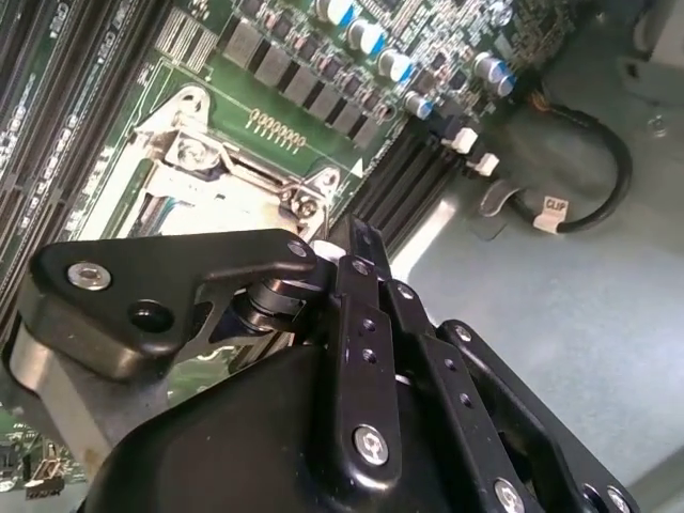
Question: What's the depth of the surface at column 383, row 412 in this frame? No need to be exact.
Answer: 7 cm or so.

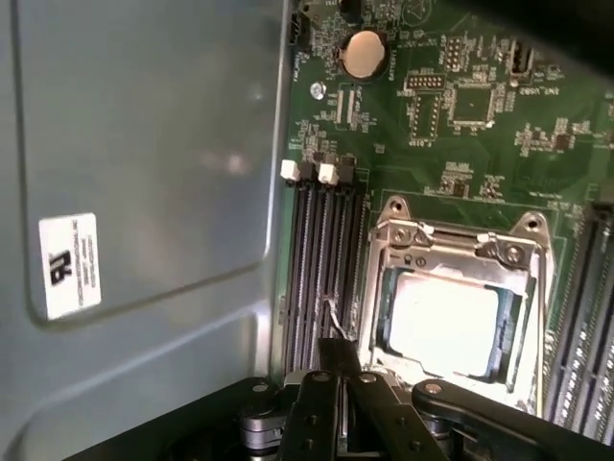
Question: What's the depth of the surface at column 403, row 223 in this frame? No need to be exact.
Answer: 17 cm or so.

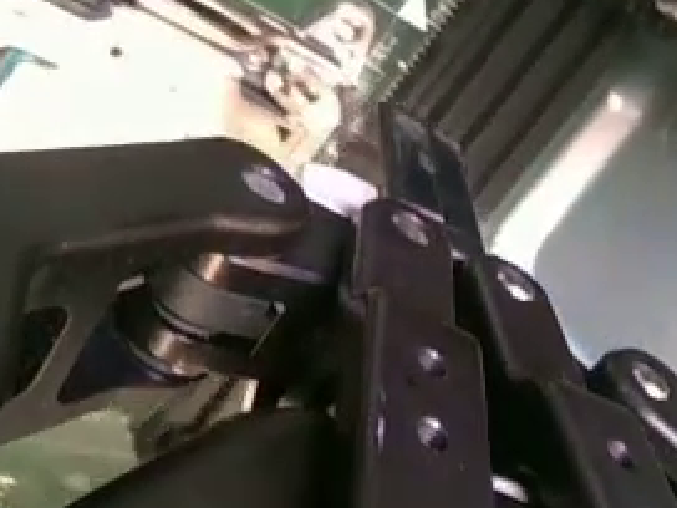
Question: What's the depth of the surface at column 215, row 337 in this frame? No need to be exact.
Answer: 11 cm or so.

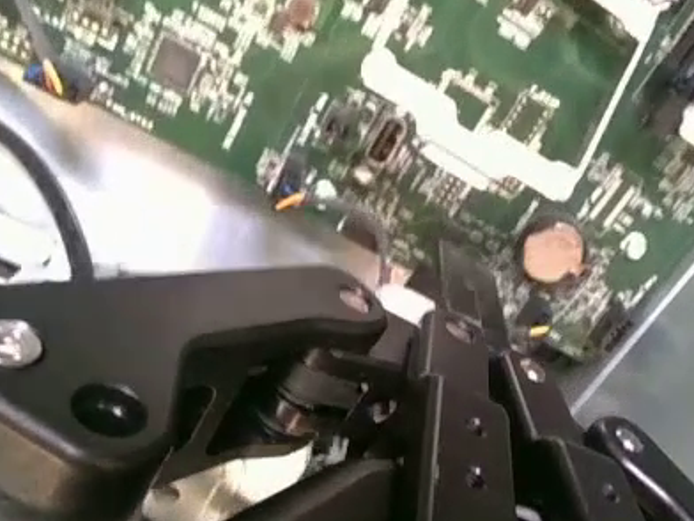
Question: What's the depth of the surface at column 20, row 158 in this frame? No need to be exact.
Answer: 22 cm or so.

